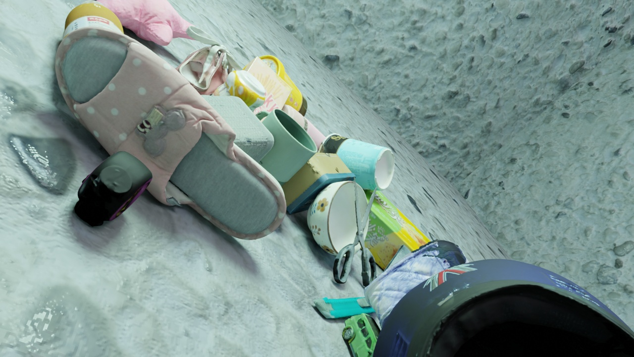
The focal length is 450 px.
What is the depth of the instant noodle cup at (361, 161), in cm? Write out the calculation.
Opposite edges: (318, 151), (394, 172)
Physical size across the line of sight ≈ 14.7 cm
Apparent size = √((394 - 318)² + (172 - 151)²) = 79 px
Distance from the camera = focal length · physical size / apparent size = 450 · 14.7 / 79 = 83.7 cm
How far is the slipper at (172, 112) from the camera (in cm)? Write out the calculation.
Opposite edges: (65, 35), (265, 236)
Physical size across the line of sight ≈ 28.1 cm
Apparent size = √((265 - 65)² + (236 - 35)²) = 284 px
Distance from the camera = focal length · physical size / apparent size = 450 · 28.1 / 284 = 44.5 cm
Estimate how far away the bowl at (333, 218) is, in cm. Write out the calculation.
Opposite edges: (336, 182), (336, 255)
Physical size across the line of sight ≈ 11.0 cm
Apparent size = 255 - 182 = 73 px
Distance from the camera = focal length · physical size / apparent size = 450 · 11.0 / 73 = 67.8 cm
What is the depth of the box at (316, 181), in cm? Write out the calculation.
Opposite edges: (286, 211), (350, 170)
Physical size across the line of sight ≈ 12.3 cm
Apparent size = √((350 - 286)² + (211 - 170)²) = 76 px
Distance from the camera = focal length · physical size / apparent size = 450 · 12.3 / 76 = 72.8 cm
